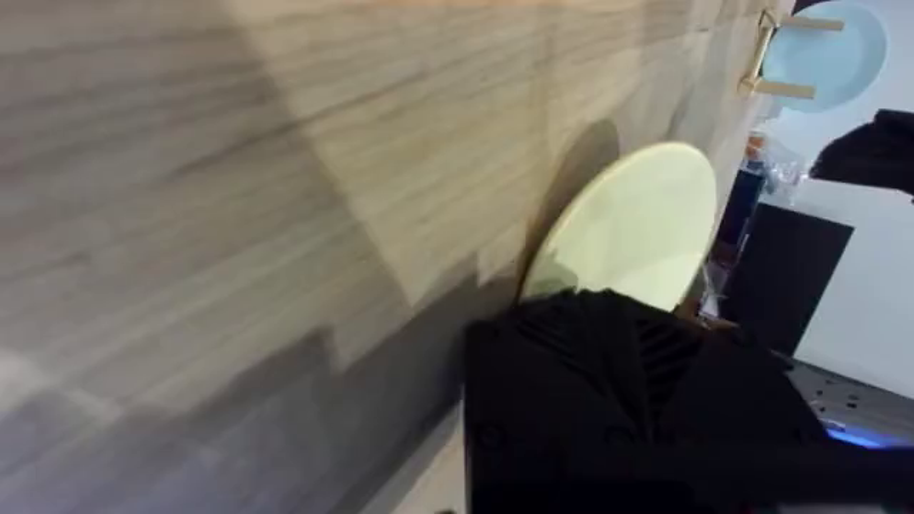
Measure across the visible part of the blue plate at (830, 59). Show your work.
Real span ≈ 9.7 cm
Edge pixels: (799, 27), (858, 92)
Span in the image = √((858 - 799)² + (92 - 27)²) = 88 px
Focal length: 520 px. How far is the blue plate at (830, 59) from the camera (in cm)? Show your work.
Depth = focal length × real span / span in the image = 520 × 9.7 / 88 = 57.3 cm
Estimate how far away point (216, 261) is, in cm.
7.7
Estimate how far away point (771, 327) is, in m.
2.299
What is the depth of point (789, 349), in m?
2.284
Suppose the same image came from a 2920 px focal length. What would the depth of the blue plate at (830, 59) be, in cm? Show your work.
Depth = focal length × real span / span in the image = 2920 × 9.7 / 88 = 321.9 cm
